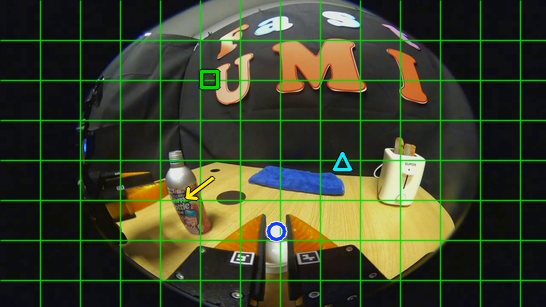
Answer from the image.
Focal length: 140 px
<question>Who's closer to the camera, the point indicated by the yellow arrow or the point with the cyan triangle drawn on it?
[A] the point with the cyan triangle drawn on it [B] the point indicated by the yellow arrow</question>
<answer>[B]</answer>
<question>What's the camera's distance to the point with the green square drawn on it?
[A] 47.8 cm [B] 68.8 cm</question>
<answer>[B]</answer>
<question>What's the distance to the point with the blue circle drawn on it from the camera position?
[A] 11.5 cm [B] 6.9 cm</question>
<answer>[A]</answer>
